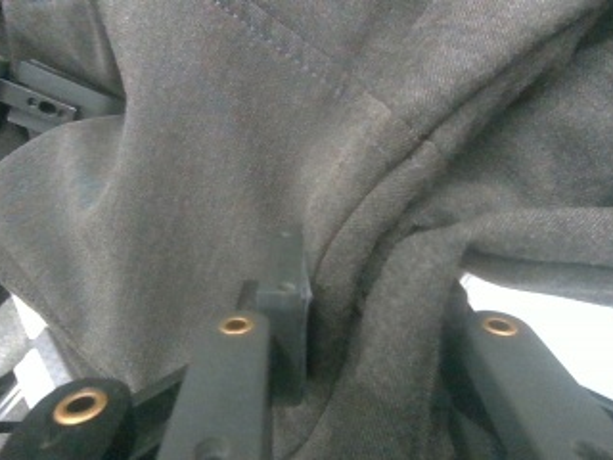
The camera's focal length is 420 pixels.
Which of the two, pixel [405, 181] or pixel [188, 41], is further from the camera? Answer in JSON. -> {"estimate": "pixel [188, 41]"}
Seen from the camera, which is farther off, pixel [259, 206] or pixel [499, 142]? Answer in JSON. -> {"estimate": "pixel [259, 206]"}
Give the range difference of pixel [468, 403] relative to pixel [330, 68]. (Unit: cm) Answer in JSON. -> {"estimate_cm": -2.6}
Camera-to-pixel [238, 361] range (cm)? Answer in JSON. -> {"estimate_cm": 6.2}
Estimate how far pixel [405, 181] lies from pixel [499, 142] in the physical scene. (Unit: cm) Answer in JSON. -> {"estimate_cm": 2.2}
